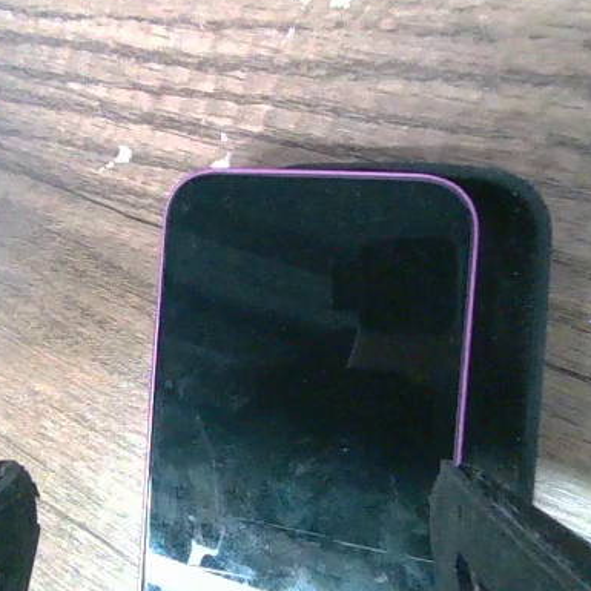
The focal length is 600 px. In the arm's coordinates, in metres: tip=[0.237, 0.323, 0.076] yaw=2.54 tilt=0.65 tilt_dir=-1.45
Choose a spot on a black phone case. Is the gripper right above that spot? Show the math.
Black phone case: at (515, 221)
Going straight down, the gripper lands at: (317, 446)
Gap right in the picture ~ 0.040 m
Gap up in the picture ~ 0.048 m
Picture right, in the arm's axes = (cos(yaw), sin(yaw)) = (cos(2.54), sin(2.54)) = (-0.824, 0.566)
Picture up, in the arm's axes = (-sin(yaw), cos(yaw)) = (-0.566, -0.824)
Move = gap right * picture right + gap up * picture up = 0.040 * (-0.824, 0.566) + 0.048 * (-0.566, -0.824) = (-0.060, -0.017) m
Target = tip + move = (0.237, 0.323) + (-0.060, -0.017) = (0.177, 0.306) m
Distance to move = sqrt((-0.060)**2 + (-0.017)**2) = 0.062 m
Lined up (within 0.02 m)? 0.062 >= 0.02, so no
